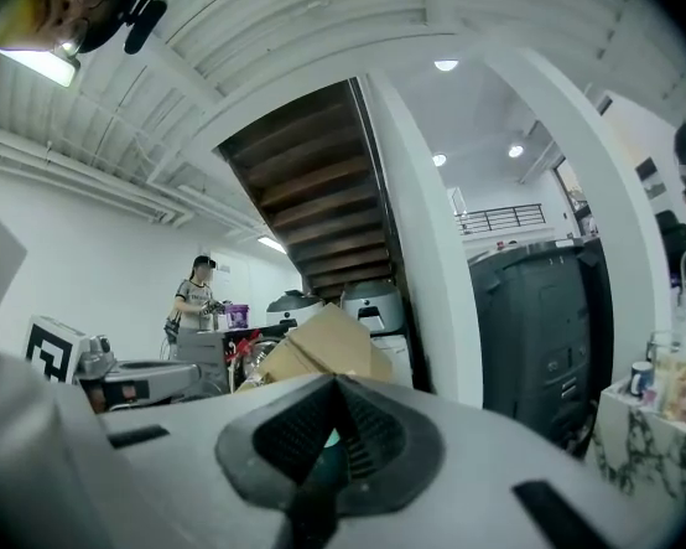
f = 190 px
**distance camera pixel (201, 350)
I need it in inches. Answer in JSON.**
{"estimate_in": 32}

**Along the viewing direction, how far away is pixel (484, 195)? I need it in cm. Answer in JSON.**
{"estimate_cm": 546}

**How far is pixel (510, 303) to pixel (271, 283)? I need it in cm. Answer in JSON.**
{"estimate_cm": 369}

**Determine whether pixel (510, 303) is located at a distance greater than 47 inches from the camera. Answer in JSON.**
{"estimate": false}

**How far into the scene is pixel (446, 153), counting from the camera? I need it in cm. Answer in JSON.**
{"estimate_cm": 455}

